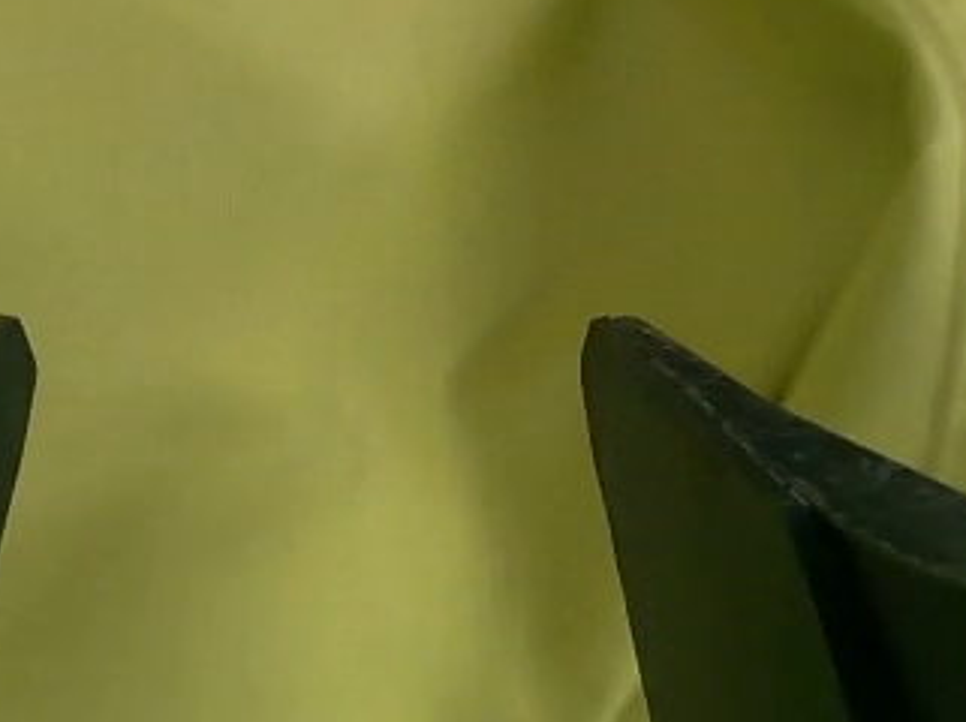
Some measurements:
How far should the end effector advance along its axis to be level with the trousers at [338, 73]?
61 mm

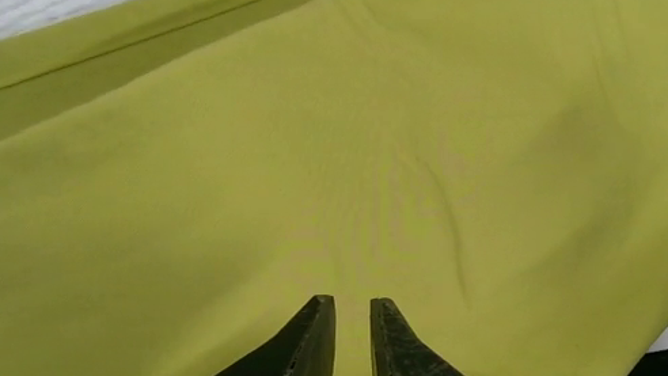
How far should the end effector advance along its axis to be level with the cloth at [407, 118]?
93 mm

